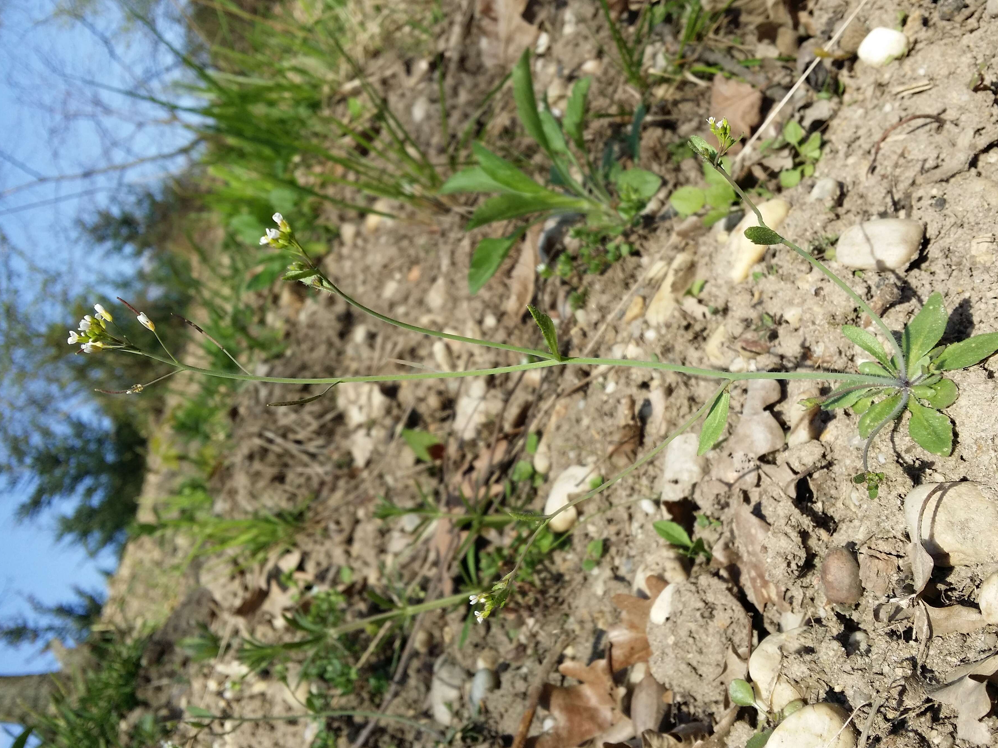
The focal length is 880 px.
> Which would be longer on a tape measure, the mouse-ear cress plant near (856, 393) or the white pebble near (880, 244)?
the mouse-ear cress plant
> I'd like to know which is nearer the camera: the mouse-ear cress plant near (856, 393) or the dry brown leaf near (577, 712).
the mouse-ear cress plant
